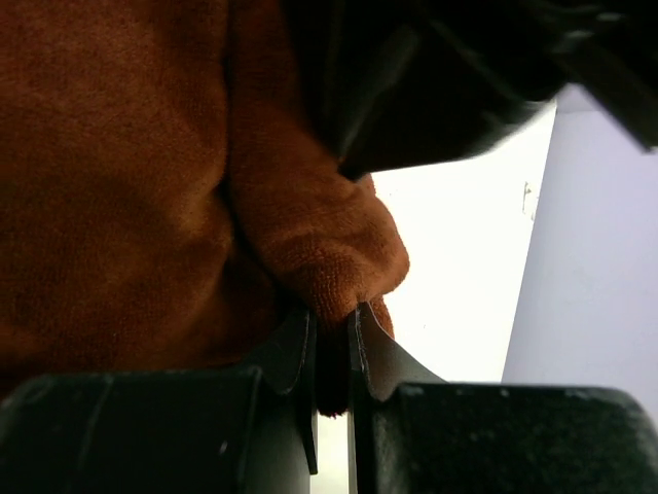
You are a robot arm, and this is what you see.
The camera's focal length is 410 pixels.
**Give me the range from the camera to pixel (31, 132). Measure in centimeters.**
9.0

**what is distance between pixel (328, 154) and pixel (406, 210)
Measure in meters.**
0.136

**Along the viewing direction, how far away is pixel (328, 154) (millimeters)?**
134

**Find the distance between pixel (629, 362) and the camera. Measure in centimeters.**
53.1

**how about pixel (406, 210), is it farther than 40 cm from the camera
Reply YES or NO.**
NO

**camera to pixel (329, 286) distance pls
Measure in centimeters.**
12.0

